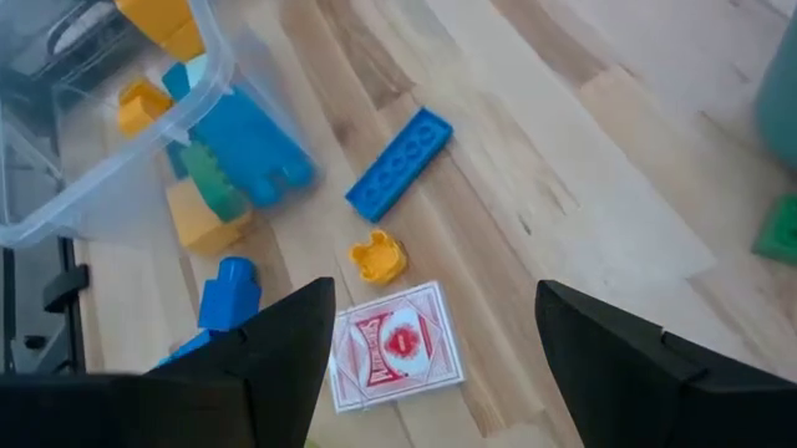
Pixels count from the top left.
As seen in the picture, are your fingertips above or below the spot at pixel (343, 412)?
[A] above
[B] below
[A]

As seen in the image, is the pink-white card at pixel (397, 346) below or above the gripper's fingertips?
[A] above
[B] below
[B]

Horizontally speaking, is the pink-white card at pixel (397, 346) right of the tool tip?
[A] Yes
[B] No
[B]

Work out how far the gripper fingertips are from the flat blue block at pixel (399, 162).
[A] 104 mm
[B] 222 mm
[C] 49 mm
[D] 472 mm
[B]

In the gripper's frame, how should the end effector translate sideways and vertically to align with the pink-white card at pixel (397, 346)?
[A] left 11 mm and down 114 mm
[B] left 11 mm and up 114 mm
[A]

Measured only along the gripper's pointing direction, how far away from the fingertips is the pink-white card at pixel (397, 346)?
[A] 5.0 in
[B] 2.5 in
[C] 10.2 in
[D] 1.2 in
[A]

